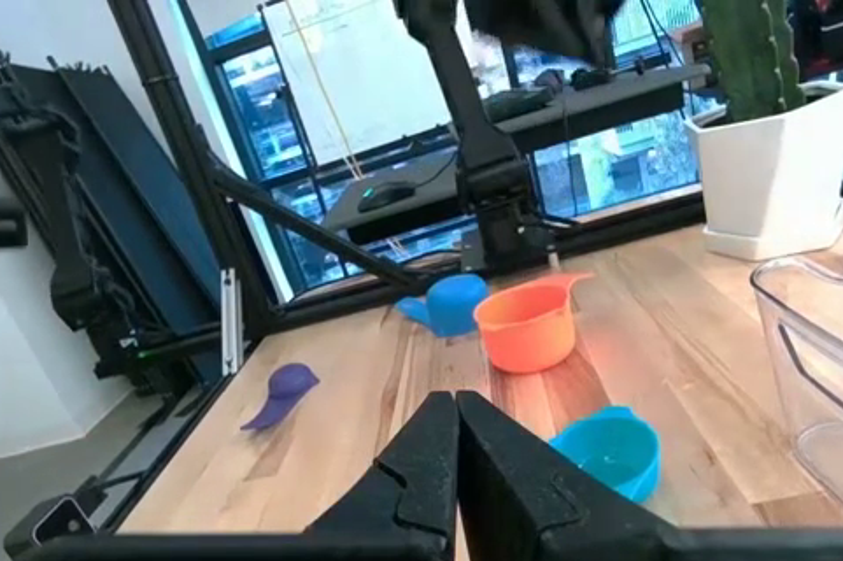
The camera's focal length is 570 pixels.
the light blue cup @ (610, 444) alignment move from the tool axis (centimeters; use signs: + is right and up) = (11.4, -13.7)
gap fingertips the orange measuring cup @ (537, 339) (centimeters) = 38.6
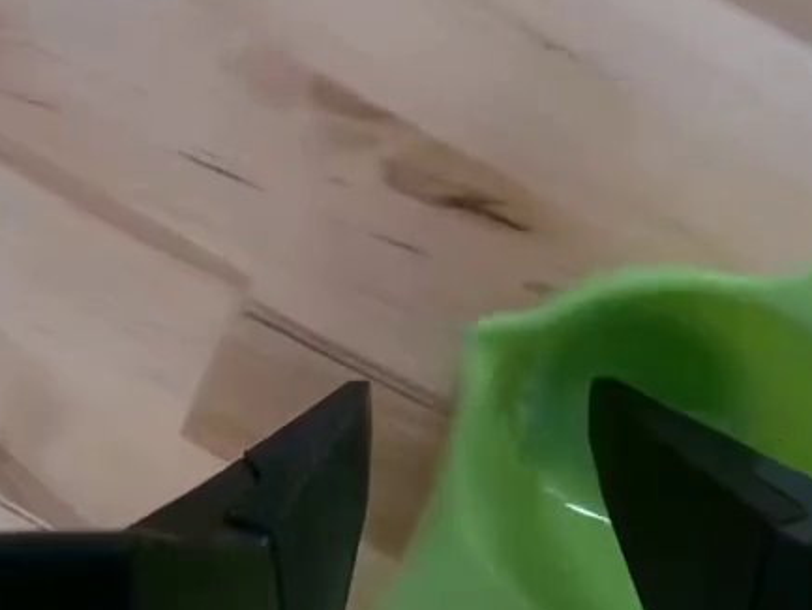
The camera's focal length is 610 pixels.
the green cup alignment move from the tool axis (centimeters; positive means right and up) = (5.4, 0.5)
